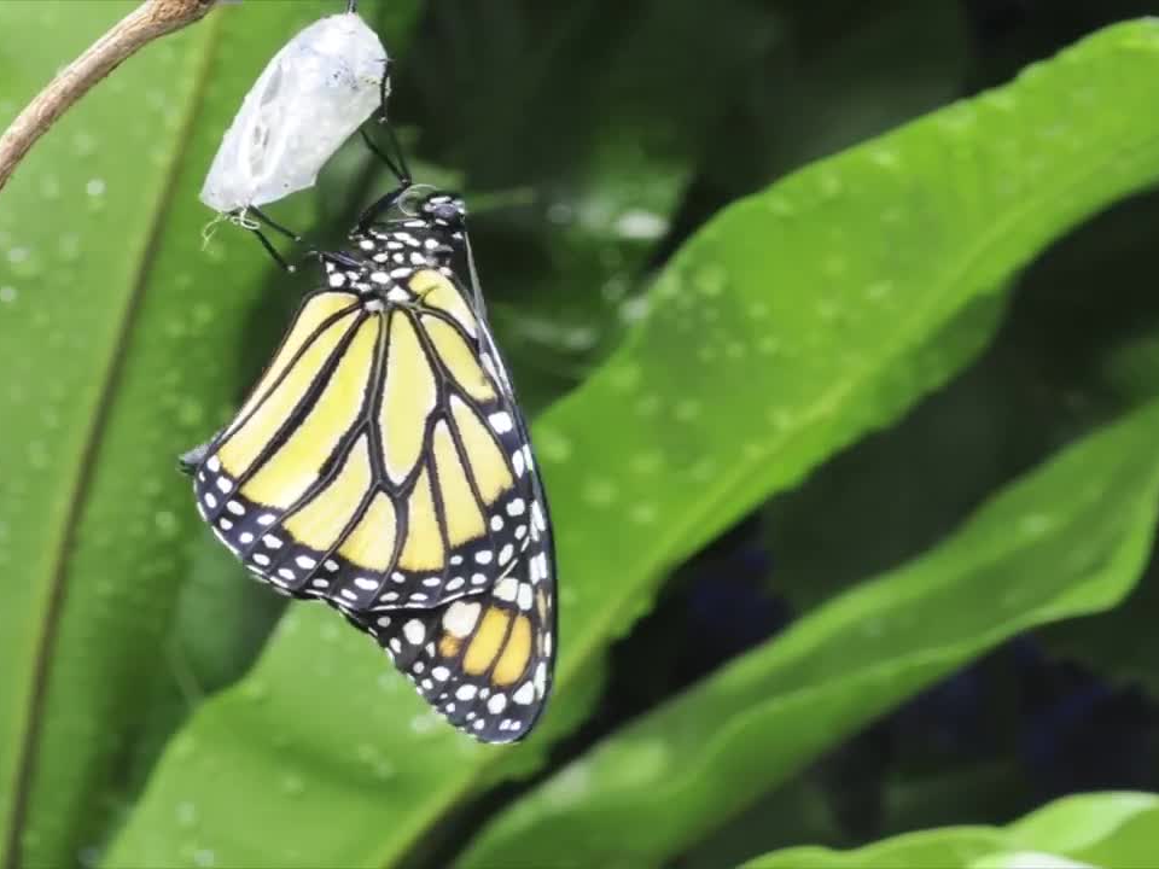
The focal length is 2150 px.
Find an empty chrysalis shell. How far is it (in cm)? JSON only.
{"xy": [298, 114], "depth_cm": 18.9}
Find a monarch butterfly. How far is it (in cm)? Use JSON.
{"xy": [401, 473], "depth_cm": 24.4}
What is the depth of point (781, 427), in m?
0.26
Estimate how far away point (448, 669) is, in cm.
23.8
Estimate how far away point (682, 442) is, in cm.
26.4
